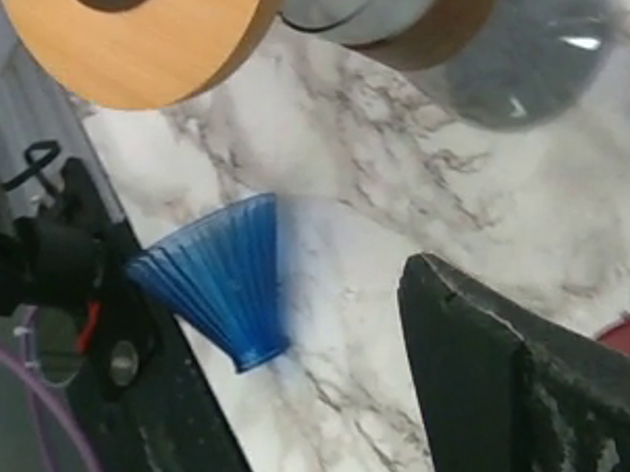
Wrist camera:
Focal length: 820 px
**Question:** Which is at a greater distance from the camera, the point at (156, 50) or the point at (473, 142)?
**Answer:** the point at (473, 142)

**Question:** The point at (333, 362) vs the point at (40, 329), which is nearer the lens?
**Answer:** the point at (333, 362)

**Question:** Depth estimate for the point at (287, 402), please. Answer in centimeters.
**Answer:** ~45.6 cm

**Question:** Compared with the point at (337, 223), is the point at (537, 113) farther from the camera?
**Answer:** no

